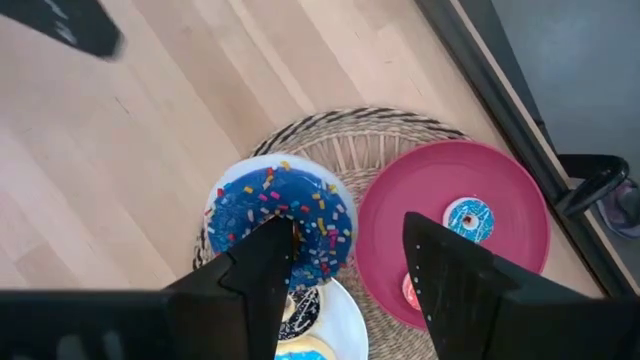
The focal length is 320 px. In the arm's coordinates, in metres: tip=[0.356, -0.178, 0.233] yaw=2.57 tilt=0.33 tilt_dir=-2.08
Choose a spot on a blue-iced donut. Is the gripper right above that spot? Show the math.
Blue-iced donut: pixel (467, 218)
Where the gripper would land: (349, 233)
Gap right in the picture ≈ 0.135 m
Gap up in the picture ≈ -0.026 m, ignoring height (the point only appears above the landing spot because of the viewpoint)
Picture right, in the arm's axes = (cos(yaw), sin(yaw)) = (cos(2.57), sin(2.57)) = (-0.841, 0.541)
Picture up, in the arm's axes = (-sin(yaw), cos(yaw)) = (-0.541, -0.841)
Move = gap right × picture right + gap up × picture up = 0.135 × (-0.841, 0.541) + (-0.026) × (-0.541, -0.841) = (-0.099, 0.095) m
Goal = tip + move = (0.356, -0.178) + (-0.099, 0.095) = (0.257, -0.083) m
Distance to move = √((-0.099)² + 0.095²) = 0.137 m
Lined up (within 0.02 m)? 0.137 ≥ 0.02, so no
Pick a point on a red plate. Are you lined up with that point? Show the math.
Red plate: pixel (454, 169)
Where the gripper would land: (349, 233)
Gap right in the picture ≈ 0.122 m
Gap up in the picture ≈ 0.023 m
Picture right, in the arm's axes = (cos(yaw), sin(yaw)) = (cos(2.57), sin(2.57)) = (-0.841, 0.541)
Picture up, in the arm's axes = (-sin(yaw), cos(yaw)) = (-0.541, -0.841)
Move = gap right × picture right + gap up × picture up = 0.122 × (-0.841, 0.541) + 0.023 × (-0.541, -0.841) = (-0.115, 0.047) m
Goal = tip + move = (0.356, -0.178) + (-0.115, 0.047) = (0.241, -0.131) m
Distance to move = √((-0.115)² + 0.047²) = 0.124 m
Lined up (within 0.02 m)? 0.124 ≥ 0.02, so no
